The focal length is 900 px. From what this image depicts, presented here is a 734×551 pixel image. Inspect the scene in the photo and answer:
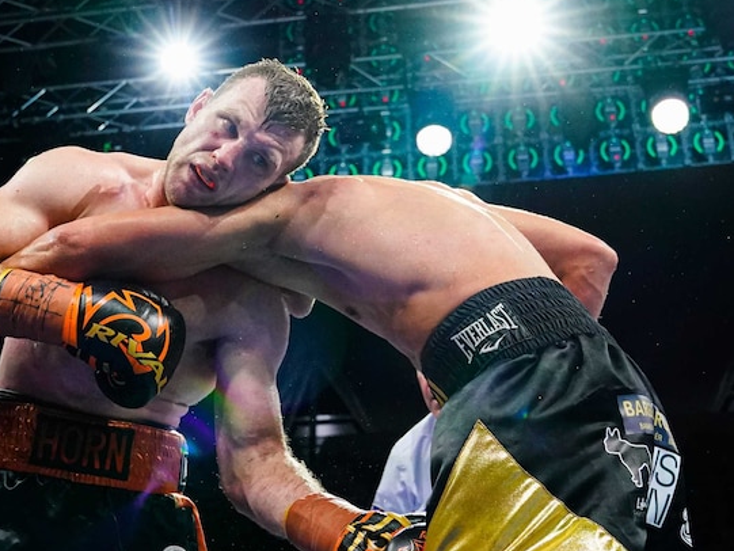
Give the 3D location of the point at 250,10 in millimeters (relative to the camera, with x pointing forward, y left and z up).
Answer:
(5210, 686, 1561)

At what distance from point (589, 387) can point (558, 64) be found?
4.38 meters

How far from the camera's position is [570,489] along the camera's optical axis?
48.4 inches

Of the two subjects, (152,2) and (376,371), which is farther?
(376,371)

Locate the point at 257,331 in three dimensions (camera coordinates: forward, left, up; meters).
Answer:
(1.83, 0.23, -0.12)

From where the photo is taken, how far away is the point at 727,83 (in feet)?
18.0

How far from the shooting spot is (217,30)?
5.13 m

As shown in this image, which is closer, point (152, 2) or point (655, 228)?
point (152, 2)

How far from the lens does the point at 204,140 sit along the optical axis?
1.78 m

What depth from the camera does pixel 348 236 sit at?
1549 millimetres

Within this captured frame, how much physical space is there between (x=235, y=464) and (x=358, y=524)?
406mm

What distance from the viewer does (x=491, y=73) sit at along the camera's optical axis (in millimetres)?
5389

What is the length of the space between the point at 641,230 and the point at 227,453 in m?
4.90

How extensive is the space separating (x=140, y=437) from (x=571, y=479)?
845mm

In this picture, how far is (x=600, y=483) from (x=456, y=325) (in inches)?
12.4

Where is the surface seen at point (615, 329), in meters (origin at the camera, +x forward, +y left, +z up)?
(6.42, -1.74, -0.37)

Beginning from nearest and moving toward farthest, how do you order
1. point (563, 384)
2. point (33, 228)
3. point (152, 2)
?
point (563, 384) → point (33, 228) → point (152, 2)

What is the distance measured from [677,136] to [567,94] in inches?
31.7

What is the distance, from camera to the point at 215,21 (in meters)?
5.14

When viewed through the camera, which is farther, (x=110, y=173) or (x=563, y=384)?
(x=110, y=173)

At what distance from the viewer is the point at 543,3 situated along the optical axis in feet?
16.6

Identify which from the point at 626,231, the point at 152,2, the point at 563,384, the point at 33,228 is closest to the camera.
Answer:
the point at 563,384

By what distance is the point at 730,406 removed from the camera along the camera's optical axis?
6791mm
